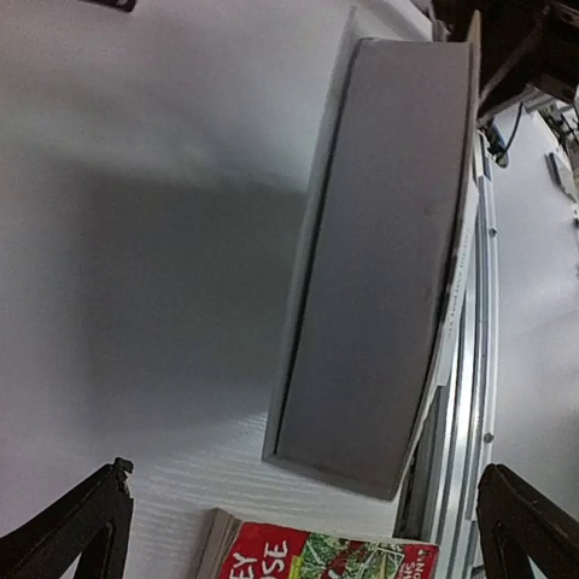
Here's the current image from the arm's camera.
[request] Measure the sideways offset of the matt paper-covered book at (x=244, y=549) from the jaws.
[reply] Probably 34 millimetres left.
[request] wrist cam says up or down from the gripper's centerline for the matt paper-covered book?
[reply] Shift down, then it points at the matt paper-covered book.
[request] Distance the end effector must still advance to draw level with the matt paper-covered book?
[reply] 49 millimetres forward.
